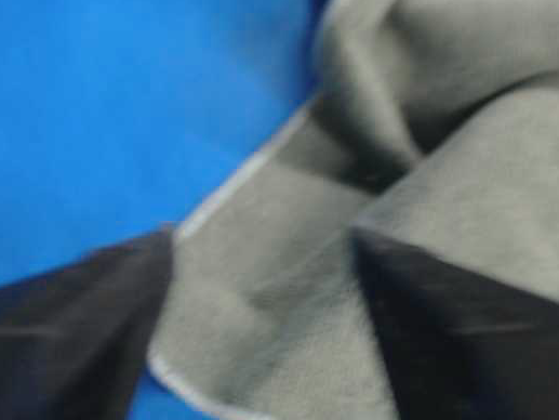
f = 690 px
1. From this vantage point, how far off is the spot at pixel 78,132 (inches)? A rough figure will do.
Approximately 11 inches.
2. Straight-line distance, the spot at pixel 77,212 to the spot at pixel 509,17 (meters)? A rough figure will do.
My estimate is 0.19 meters.
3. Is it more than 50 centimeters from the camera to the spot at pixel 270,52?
no
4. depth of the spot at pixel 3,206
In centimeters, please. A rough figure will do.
The spot at pixel 3,206 sits about 26 centimeters away.
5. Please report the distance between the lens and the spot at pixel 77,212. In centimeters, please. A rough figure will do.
27 centimeters.
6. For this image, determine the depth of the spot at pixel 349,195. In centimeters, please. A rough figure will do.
It's about 30 centimeters away.
